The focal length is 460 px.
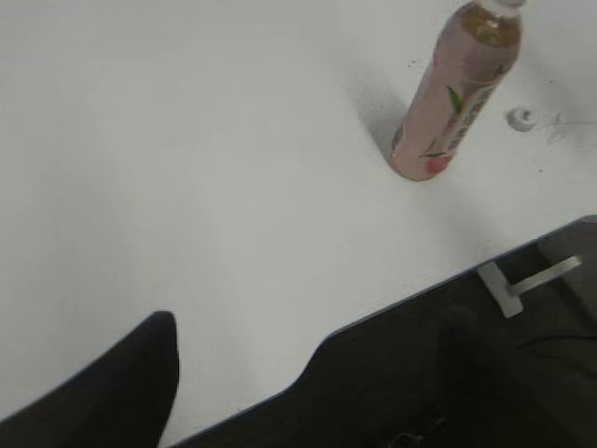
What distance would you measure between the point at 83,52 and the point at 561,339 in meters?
1.234

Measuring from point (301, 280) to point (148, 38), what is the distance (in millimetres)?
338

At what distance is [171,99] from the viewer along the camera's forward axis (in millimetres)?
489

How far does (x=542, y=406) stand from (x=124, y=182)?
16.32 inches

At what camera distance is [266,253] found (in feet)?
1.344

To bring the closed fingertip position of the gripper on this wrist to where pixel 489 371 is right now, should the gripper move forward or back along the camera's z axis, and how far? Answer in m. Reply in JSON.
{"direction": "back", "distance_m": 0.029}

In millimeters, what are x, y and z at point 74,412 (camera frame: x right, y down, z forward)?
(-37, 33, 76)

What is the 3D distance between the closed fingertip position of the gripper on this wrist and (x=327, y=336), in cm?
26.9

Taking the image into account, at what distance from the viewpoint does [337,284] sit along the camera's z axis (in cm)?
40.2

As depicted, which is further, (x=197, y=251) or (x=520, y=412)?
(x=197, y=251)

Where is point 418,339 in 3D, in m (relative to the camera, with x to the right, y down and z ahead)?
(0.289, 0.315, 1.111)

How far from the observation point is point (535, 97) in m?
0.547

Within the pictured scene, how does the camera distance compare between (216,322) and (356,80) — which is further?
(356,80)

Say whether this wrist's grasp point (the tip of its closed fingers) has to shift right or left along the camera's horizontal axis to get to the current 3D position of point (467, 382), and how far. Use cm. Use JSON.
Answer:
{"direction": "right", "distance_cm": 3.4}

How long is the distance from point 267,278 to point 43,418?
32.4 cm

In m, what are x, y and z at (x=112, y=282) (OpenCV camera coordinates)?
(-0.154, 0.061, 0.383)

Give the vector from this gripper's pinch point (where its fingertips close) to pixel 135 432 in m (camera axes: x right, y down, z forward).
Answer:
(-0.036, 0.010, -0.026)

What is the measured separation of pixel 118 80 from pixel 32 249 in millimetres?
203

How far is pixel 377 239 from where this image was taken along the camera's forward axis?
1.408ft

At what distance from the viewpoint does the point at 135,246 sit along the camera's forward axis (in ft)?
1.315

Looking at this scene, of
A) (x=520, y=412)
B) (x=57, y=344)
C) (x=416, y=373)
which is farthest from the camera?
(x=416, y=373)

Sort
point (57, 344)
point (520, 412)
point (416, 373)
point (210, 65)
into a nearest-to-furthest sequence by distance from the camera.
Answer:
point (520, 412), point (57, 344), point (210, 65), point (416, 373)

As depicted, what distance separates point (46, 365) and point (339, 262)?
24.5 cm

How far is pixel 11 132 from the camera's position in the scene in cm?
44.9

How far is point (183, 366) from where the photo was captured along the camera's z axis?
35.5 centimetres

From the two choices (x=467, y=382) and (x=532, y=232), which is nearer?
(x=467, y=382)

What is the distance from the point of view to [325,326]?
1.255ft
